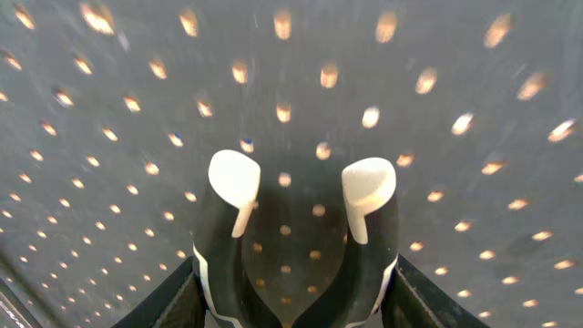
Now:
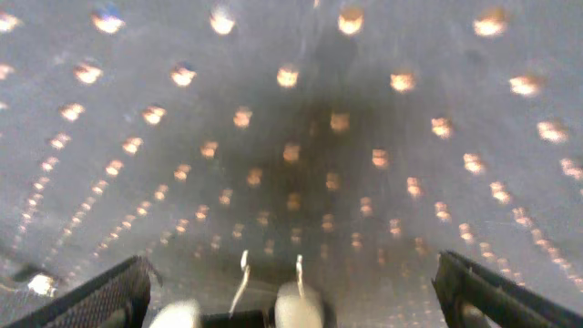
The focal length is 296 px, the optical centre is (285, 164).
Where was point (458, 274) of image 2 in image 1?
on the gripper
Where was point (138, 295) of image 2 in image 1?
on the gripper
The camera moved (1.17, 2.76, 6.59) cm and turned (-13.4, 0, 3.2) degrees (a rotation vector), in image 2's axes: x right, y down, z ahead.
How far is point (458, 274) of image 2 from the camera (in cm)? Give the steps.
In image 1: it moves with the camera, so can't triangulate
Depth by eye: about 8.5 cm
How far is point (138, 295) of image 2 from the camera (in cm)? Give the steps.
In image 1: it moves with the camera, so can't triangulate
Depth by eye: about 9.0 cm
